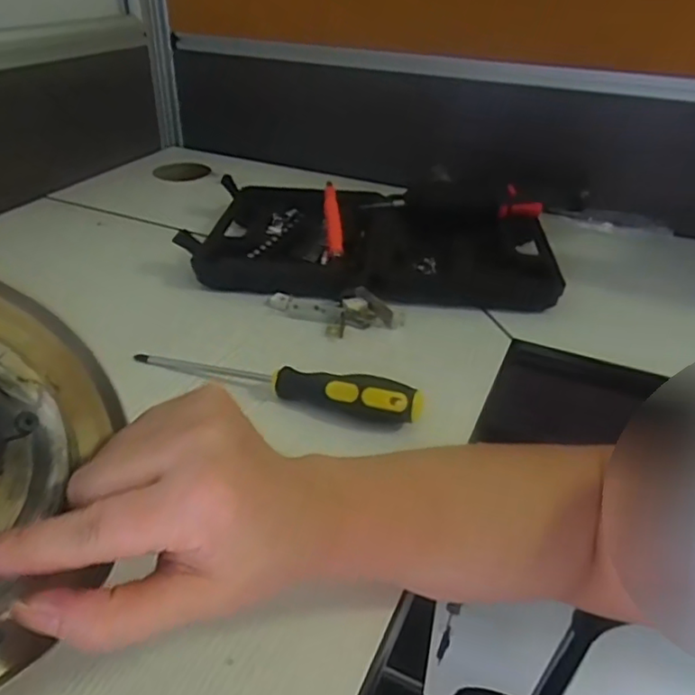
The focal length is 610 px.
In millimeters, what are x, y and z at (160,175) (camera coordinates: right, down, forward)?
(-253, -234, 818)

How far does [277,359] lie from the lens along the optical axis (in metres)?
0.468

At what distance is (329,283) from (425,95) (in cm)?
32.1

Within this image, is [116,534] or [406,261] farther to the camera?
[406,261]

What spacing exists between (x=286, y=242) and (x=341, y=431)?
23.7 cm

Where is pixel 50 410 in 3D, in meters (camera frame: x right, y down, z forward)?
(-0.116, 0.024, 0.240)

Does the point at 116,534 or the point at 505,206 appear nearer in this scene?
the point at 116,534

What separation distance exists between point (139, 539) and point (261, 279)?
1.228 ft

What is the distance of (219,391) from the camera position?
0.247 meters

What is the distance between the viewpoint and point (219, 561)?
0.683ft

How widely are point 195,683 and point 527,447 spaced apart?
0.215 meters

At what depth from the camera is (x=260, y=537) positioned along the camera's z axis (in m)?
0.219

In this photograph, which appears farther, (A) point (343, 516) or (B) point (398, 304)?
(B) point (398, 304)

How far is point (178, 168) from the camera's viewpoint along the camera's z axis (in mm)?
843

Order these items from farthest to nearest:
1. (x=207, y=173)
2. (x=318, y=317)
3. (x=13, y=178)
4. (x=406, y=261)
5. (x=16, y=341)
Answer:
(x=207, y=173) → (x=13, y=178) → (x=406, y=261) → (x=318, y=317) → (x=16, y=341)

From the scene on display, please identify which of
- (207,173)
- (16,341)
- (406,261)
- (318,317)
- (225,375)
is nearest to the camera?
(16,341)

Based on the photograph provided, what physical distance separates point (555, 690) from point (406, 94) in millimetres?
651

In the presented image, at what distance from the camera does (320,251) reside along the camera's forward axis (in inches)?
23.66

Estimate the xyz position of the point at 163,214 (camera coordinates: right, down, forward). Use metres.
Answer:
(-0.214, -0.156, 0.705)

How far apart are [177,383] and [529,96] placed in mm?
507

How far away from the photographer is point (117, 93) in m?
0.806

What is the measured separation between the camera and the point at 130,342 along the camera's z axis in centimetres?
49.0

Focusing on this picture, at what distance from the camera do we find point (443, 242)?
0.649m
